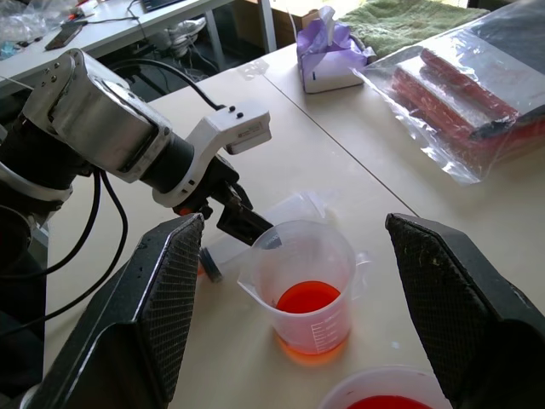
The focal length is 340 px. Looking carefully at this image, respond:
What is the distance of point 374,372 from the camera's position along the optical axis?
15.2 centimetres

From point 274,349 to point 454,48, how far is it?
0.39 metres

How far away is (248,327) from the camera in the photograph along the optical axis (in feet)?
0.95

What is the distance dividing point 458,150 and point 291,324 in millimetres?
262

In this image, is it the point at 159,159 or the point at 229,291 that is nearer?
the point at 159,159

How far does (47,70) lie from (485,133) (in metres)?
0.39

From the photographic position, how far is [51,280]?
13.95 inches

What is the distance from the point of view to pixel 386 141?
0.40 m

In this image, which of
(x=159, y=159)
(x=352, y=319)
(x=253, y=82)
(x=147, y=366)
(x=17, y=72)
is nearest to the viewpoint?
(x=147, y=366)

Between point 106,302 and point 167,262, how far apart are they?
1.4 cm

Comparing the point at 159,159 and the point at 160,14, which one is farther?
the point at 160,14

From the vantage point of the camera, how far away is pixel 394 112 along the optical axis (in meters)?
0.39

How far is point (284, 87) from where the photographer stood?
1.742 ft

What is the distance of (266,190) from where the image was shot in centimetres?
38.7

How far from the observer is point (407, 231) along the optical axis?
8.9 cm

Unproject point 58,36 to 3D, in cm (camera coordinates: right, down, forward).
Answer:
(-68.5, -56.1, 110.6)

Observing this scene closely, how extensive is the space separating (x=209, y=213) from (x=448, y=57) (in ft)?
1.07

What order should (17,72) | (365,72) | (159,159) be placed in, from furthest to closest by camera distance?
(17,72)
(365,72)
(159,159)

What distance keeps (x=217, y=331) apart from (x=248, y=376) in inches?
1.86

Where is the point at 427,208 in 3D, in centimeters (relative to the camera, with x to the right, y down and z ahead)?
(16.2, 0.4, 32.9)

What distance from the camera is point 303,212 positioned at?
1.163 feet

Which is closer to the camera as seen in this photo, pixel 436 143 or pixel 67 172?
pixel 67 172

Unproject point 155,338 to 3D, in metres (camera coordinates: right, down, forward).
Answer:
(-0.020, 0.025, 0.063)
